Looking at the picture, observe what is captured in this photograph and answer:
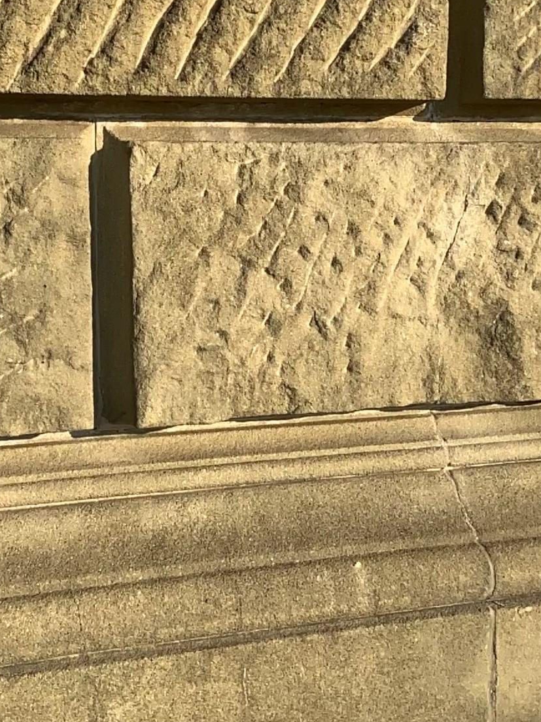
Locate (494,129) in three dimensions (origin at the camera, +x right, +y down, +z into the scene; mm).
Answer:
(384, -395, 1776)

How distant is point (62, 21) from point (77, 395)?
0.55 meters

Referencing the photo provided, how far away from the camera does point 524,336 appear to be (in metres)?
1.81

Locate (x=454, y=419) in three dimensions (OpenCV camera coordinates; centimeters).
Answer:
(33, 10, 189)

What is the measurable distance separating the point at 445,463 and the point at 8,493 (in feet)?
2.42

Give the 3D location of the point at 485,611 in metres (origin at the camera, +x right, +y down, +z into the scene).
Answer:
(0.34, 0.40, 1.73)

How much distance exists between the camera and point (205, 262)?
159 centimetres

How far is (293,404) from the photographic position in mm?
1686

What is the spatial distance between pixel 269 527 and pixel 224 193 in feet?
1.76

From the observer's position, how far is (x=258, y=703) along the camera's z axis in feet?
5.29

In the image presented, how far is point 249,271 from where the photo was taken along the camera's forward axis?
5.31 ft

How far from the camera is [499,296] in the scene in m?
1.78

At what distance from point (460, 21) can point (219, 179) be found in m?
0.52

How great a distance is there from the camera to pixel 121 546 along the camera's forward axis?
1.61m

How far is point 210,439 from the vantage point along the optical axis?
1.72 meters

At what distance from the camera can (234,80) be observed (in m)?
1.55
